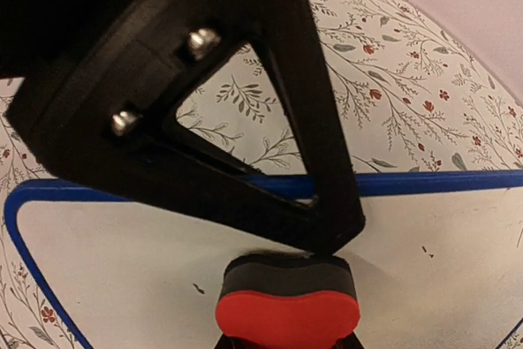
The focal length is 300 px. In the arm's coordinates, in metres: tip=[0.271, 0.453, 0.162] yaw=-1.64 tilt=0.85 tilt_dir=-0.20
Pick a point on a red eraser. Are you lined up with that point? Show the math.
Red eraser: at (287, 310)
Spot straight below the gripper: (288, 325)
Gap right in the image ≈ -0.004 m
Gap up in the image ≈ 0.007 m
Image right, in the arm's axes = (cos(yaw), sin(yaw)) = (cos(-1.64), sin(-1.64)) = (-0.069, -0.998)
Image up, in the arm's axes = (-sin(yaw), cos(yaw)) = (0.998, -0.069)
Move = gap right × image right + gap up × image up = -0.004 × (-0.069, -0.998) + 0.007 × (0.998, -0.069) = (0.007, 0.004) m
Target = tip + move = (0.271, 0.453) + (0.007, 0.004) = (0.278, 0.457) m
Distance to move = √(0.007² + 0.004²) = 0.008 m
Lined up (within 0.02 m)? 0.008 < 0.02, so yes
